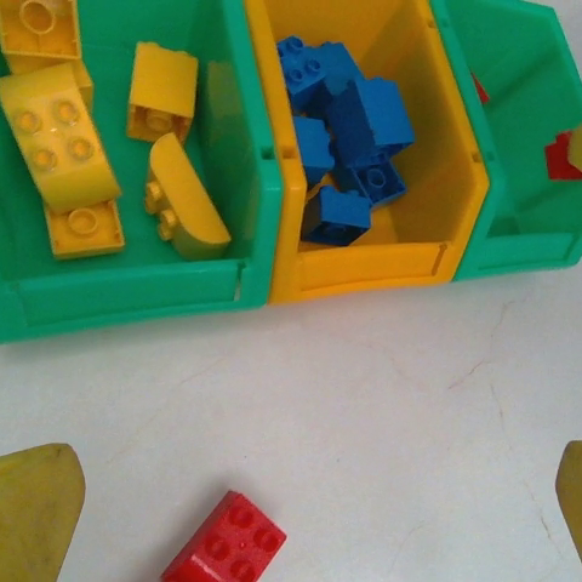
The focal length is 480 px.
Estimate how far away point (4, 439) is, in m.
0.204
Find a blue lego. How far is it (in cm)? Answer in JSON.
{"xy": [314, 140], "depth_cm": 27.2}
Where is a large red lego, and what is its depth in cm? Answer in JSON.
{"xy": [235, 542], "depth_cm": 21.2}
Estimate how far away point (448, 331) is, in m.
0.319
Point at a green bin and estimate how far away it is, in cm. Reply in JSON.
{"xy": [28, 294], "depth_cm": 18.4}
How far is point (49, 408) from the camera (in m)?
0.214
